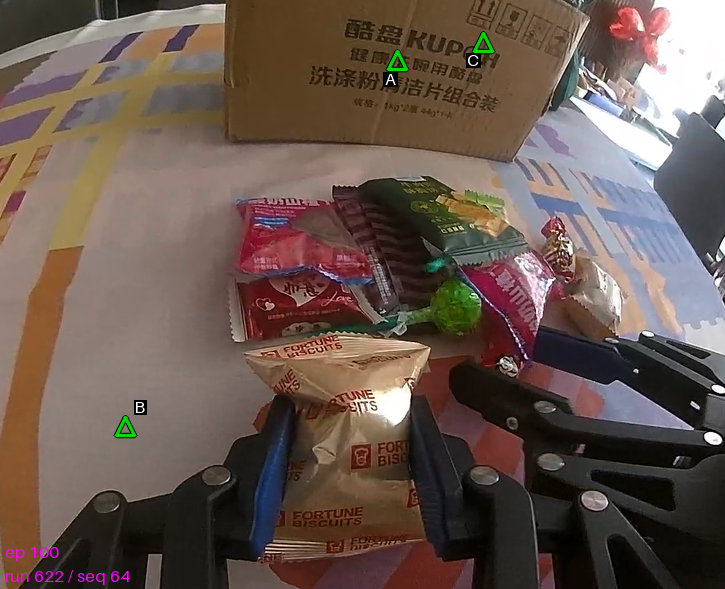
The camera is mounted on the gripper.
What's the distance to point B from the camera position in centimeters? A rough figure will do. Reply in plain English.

About 12 cm.

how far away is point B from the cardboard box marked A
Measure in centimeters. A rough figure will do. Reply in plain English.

approx 24 cm

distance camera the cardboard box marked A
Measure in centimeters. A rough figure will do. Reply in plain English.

That's 20 cm.

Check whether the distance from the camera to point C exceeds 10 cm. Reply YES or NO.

YES

